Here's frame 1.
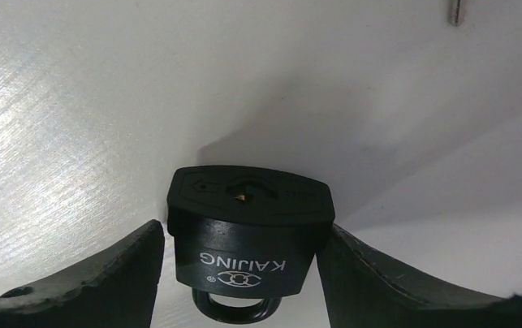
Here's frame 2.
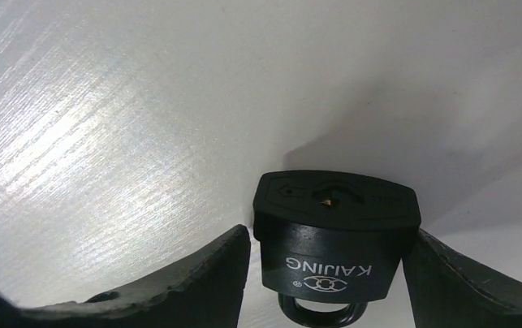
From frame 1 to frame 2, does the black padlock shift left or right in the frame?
right
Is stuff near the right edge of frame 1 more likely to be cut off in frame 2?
yes
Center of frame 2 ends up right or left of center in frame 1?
left
